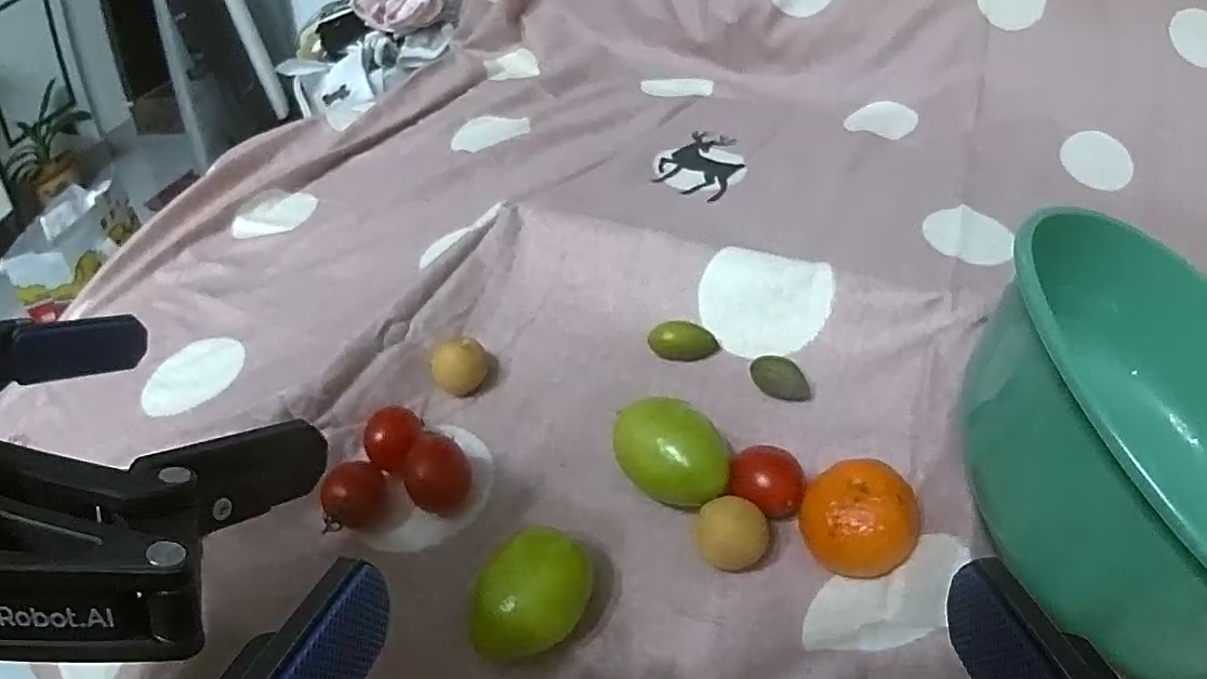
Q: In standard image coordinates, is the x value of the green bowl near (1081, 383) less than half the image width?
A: no
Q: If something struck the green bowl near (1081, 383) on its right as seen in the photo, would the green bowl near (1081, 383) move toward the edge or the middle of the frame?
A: the middle
